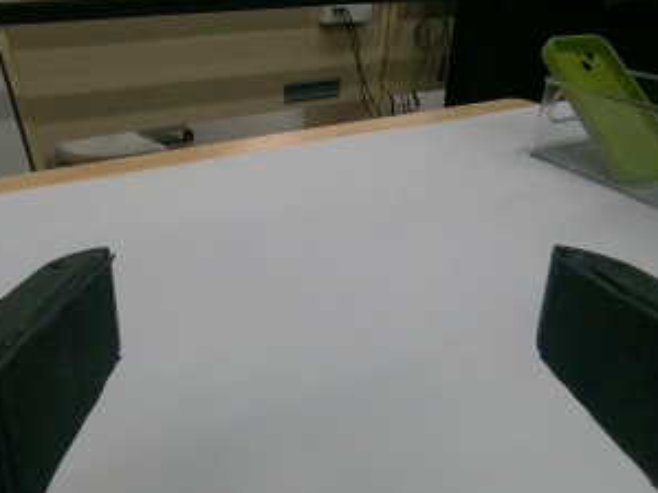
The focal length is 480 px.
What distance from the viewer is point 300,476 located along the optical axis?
0.185 m

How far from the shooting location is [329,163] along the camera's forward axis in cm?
45.9

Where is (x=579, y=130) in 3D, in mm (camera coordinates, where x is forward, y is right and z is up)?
(442, 218, 101)

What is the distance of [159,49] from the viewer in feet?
4.327

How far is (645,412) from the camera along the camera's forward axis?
8.1 centimetres

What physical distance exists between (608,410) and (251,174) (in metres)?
0.374

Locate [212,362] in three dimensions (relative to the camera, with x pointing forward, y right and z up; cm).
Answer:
(23.3, -5.8, -5.7)

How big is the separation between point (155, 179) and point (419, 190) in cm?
23.2

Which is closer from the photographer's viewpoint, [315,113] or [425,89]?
[315,113]

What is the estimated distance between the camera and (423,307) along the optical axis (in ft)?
0.919

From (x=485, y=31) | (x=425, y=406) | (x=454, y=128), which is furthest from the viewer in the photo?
(x=485, y=31)

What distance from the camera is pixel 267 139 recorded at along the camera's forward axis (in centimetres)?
57.0

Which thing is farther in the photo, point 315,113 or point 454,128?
point 315,113

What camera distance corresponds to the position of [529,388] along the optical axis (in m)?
0.231

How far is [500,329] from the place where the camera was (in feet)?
0.874

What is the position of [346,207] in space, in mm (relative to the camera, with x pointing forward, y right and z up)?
(383, 13, 31)

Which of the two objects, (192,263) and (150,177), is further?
(150,177)

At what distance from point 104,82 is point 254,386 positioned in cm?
134.2

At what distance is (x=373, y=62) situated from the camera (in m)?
1.678

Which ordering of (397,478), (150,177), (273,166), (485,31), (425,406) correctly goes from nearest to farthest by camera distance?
(397,478) → (425,406) → (150,177) → (273,166) → (485,31)

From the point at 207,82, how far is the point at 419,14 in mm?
778

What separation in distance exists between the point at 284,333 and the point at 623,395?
0.186m

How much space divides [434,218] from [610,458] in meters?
0.201
